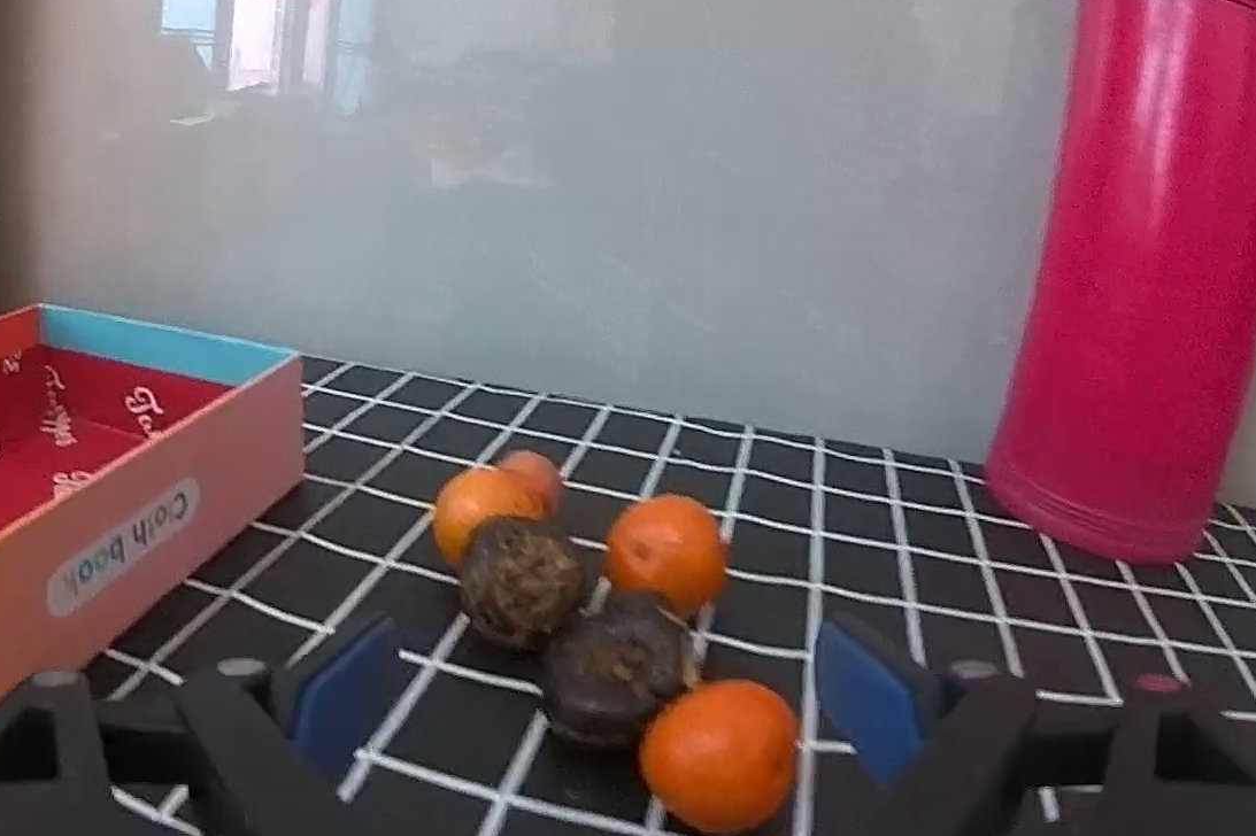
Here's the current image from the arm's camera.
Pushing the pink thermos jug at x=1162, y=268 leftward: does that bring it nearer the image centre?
Yes.

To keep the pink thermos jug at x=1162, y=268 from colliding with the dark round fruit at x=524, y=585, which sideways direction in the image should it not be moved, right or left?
Left.

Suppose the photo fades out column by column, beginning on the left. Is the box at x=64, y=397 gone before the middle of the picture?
Yes.

